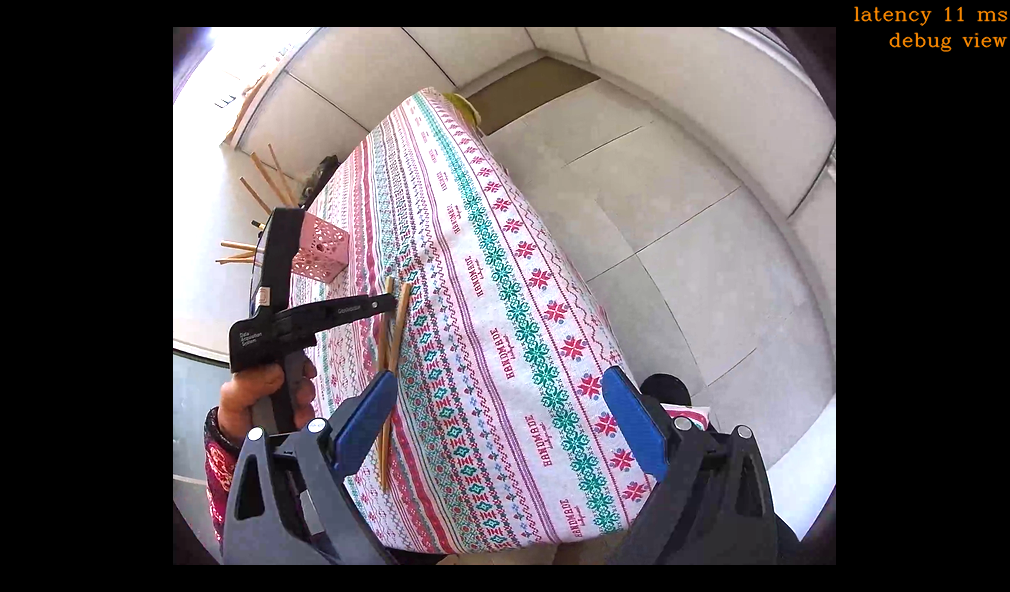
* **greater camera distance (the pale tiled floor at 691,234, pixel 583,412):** The pale tiled floor at 691,234.
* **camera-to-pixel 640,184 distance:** 47.3 cm.
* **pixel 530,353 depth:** 17.6 cm.
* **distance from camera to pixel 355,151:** 46.3 cm.
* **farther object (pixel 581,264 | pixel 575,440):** Pixel 581,264.
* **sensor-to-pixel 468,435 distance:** 18.3 cm.
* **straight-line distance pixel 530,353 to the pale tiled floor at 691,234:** 46.7 cm.
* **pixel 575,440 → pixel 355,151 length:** 68.1 cm.
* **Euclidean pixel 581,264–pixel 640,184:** 24.5 cm.
